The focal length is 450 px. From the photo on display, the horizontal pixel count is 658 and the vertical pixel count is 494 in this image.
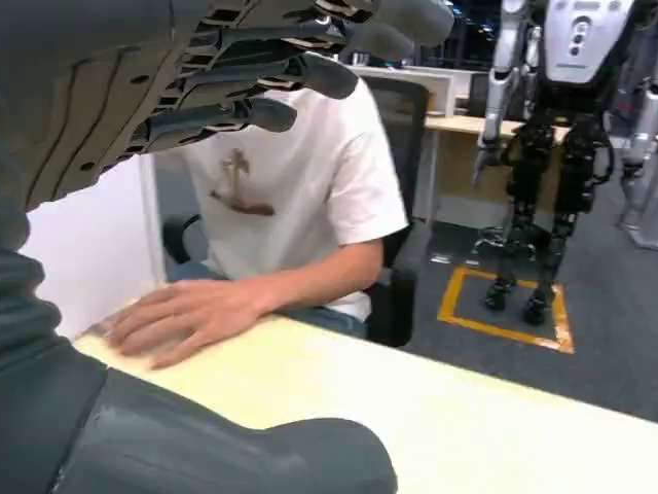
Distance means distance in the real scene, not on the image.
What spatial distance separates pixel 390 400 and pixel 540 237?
209.6cm

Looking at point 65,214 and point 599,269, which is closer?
point 65,214

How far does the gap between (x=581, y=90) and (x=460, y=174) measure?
1.202 meters

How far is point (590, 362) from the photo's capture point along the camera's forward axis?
1.691m

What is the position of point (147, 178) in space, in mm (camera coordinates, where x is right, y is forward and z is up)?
(-211, 529, 80)

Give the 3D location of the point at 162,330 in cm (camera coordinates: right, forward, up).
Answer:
(-17.5, 47.7, -8.9)

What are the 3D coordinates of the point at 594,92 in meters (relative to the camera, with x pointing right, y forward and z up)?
(0.974, 1.601, 0.568)

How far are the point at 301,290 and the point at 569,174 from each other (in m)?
1.589

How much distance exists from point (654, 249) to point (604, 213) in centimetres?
65.6

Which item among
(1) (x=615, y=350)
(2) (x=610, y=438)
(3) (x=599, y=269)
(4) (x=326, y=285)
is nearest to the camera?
(2) (x=610, y=438)

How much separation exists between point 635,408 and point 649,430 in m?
1.332

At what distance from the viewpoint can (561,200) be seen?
1854 millimetres

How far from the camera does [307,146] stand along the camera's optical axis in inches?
28.08

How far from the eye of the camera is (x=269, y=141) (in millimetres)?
735

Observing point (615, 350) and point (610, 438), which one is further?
point (615, 350)

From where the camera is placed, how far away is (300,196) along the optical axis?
29.81 inches

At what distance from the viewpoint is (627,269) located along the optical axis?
2.472 metres

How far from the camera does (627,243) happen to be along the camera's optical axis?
110.71 inches

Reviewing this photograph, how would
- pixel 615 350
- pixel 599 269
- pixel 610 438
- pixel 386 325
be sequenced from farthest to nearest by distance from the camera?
pixel 599 269 > pixel 615 350 > pixel 386 325 > pixel 610 438

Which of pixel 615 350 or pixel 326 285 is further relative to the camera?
pixel 615 350

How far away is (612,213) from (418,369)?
3532mm

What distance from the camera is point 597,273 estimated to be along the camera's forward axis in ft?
7.902

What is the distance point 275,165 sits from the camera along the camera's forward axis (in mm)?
748
